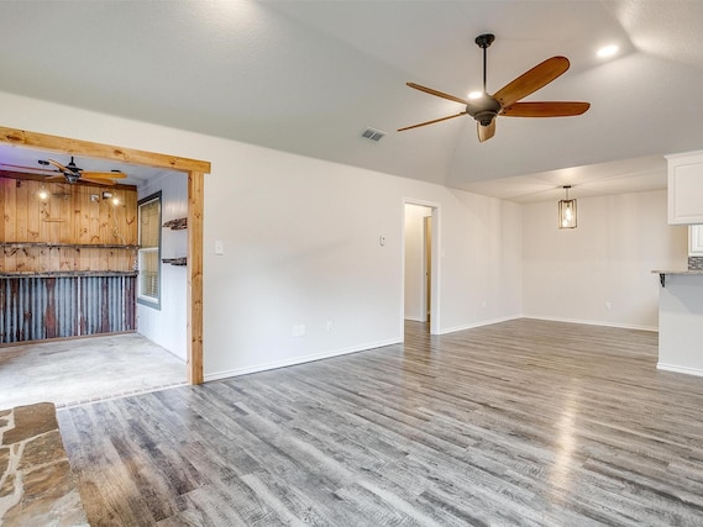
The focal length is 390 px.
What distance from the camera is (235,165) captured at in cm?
425

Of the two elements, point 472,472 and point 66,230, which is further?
point 66,230

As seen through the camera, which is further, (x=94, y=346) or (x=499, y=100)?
(x=94, y=346)

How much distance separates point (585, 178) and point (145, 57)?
5.93 metres

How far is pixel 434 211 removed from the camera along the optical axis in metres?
6.60

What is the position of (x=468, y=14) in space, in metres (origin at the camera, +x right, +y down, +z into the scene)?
(0.92, -1.95, 3.01)

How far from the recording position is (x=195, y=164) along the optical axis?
396 cm

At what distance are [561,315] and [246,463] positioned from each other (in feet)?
25.3

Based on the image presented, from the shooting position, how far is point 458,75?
383cm

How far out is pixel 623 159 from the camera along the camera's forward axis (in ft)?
15.5

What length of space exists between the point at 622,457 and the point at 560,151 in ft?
12.2

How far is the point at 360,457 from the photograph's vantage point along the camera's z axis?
249 cm

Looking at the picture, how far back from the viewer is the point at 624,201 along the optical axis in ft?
23.9

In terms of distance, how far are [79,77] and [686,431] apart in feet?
17.6

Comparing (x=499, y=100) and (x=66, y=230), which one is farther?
(x=66, y=230)

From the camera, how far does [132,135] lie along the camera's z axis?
3600 millimetres

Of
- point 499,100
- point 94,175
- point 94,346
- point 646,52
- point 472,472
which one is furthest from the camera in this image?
point 94,346

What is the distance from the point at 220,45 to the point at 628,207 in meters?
7.57

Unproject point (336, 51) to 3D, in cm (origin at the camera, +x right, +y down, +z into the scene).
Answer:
(-13, -187, 341)

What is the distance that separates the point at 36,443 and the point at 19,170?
6.17 metres

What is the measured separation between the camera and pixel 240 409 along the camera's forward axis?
3311 millimetres

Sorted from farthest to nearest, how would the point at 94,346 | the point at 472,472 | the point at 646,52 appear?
the point at 94,346 → the point at 646,52 → the point at 472,472

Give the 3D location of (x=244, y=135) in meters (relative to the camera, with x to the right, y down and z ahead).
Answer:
(-1.16, -1.38, 4.18)
